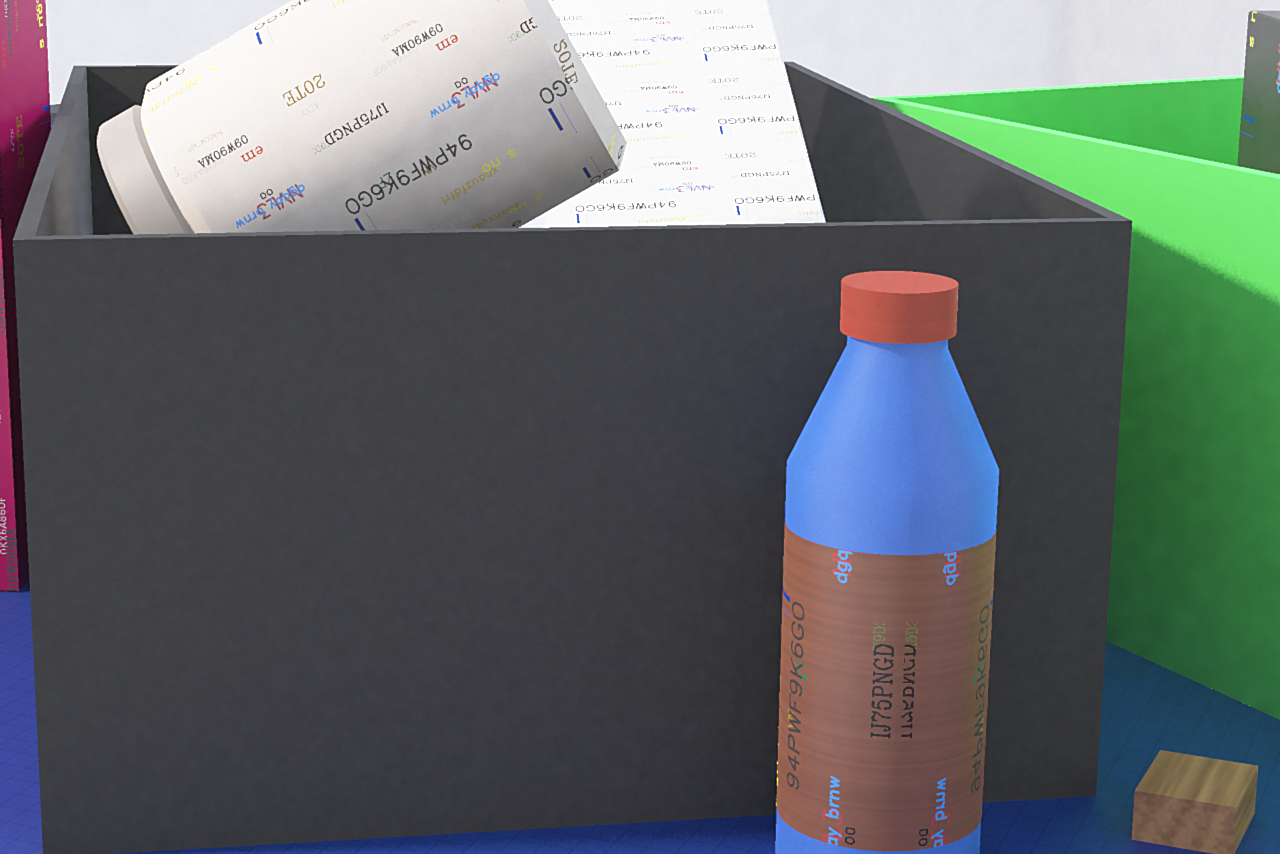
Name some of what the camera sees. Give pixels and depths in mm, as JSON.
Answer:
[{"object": "bottle", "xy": [887, 589], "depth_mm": 641}]

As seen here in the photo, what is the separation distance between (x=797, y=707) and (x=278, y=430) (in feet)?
0.510

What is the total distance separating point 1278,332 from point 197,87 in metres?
0.336

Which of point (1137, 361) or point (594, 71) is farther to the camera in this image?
point (594, 71)

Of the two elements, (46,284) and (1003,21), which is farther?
(1003,21)

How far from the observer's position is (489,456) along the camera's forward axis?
67.8cm

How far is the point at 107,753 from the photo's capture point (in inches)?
26.75

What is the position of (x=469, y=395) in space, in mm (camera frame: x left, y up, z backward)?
(46, 8, -673)

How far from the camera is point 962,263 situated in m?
0.688

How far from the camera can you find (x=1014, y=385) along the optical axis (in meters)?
0.699

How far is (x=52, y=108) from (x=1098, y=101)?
0.485 meters

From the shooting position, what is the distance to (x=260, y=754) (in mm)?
687

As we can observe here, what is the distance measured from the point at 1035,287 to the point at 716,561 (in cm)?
11.6

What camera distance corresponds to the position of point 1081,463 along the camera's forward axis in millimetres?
709

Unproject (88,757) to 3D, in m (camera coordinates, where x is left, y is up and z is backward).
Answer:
(0.149, -0.089, -0.679)

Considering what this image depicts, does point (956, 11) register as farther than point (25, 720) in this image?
Yes

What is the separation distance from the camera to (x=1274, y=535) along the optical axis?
0.791 meters

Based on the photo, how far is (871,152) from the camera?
936mm
